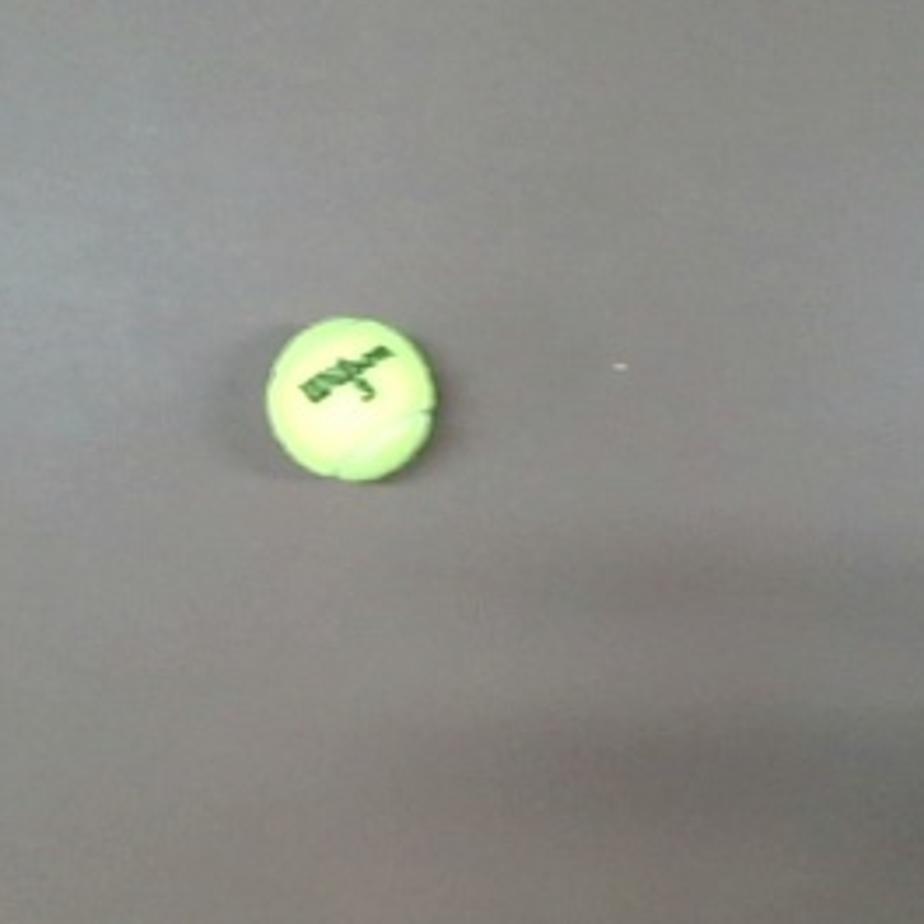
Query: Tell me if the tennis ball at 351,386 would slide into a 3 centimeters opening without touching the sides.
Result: no
